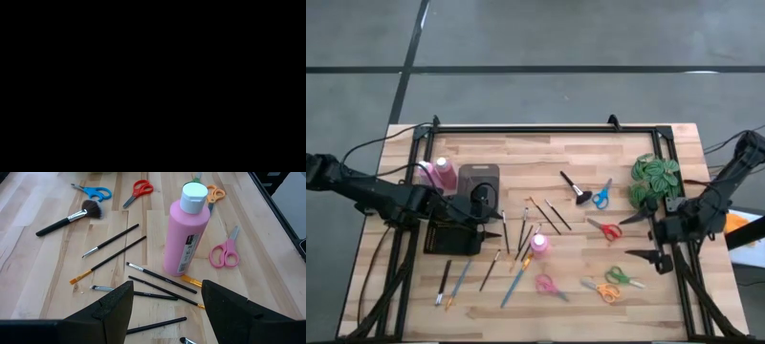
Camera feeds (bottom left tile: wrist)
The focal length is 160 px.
sideways move to the white cap seen at column 193, row 198 - right: 0.031 meters
the stubby black brush seen at column 61, row 223 approach depth from fingertips - 0.255 meters
Camera frame vertical offset sign from the tool axis for the white cap seen at column 193, row 198 - up
jaw tips to the white cap seen at column 193, row 198 forward along the gripper's pointing direction - 0.076 meters
the stubby black brush seen at column 61, row 223 horizontal offset from tool tip - left: 0.220 meters
the stubby black brush seen at column 61, row 223 vertical offset from gripper line, gripper frame - up: 0.014 meters
